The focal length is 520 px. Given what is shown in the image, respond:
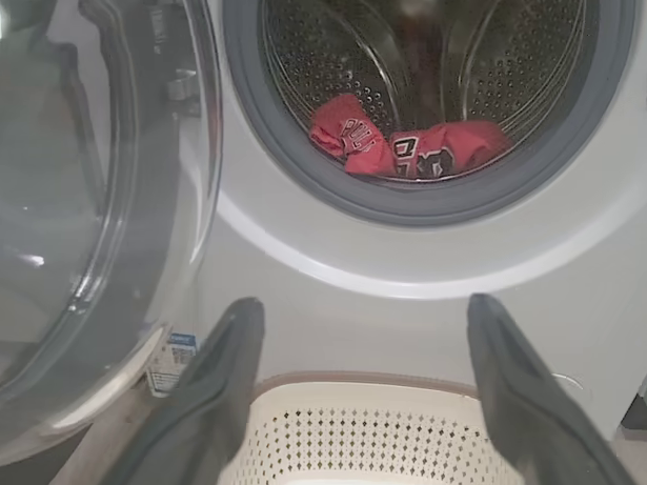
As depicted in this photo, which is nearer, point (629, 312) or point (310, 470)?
point (629, 312)

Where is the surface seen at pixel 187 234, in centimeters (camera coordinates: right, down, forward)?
(-8.7, -0.5, 34.6)

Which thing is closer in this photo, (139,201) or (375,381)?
(139,201)

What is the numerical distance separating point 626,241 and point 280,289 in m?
0.370

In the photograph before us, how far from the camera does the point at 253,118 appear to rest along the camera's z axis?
0.513 metres

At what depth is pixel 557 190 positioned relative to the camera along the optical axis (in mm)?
498

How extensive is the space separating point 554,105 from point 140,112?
0.360 meters

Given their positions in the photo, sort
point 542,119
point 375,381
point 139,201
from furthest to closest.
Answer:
1. point 375,381
2. point 542,119
3. point 139,201

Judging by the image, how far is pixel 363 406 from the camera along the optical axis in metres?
0.598

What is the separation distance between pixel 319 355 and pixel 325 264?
0.410ft

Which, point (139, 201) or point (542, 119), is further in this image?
point (542, 119)

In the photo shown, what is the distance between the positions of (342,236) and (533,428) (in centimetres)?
49.3

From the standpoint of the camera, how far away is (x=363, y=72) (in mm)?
563

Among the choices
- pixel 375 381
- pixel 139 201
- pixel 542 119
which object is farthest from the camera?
pixel 375 381

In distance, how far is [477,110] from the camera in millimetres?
549

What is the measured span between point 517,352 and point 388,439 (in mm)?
577

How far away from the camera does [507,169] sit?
503mm

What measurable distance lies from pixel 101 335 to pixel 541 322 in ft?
1.460

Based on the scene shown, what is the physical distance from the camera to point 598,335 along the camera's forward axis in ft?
1.813

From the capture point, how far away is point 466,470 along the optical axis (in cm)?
58.8

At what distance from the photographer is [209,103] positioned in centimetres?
33.8

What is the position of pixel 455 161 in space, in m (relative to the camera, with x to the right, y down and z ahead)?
(0.149, -0.092, 0.580)

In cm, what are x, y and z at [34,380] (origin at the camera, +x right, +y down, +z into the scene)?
(-16.2, 7.8, 30.0)
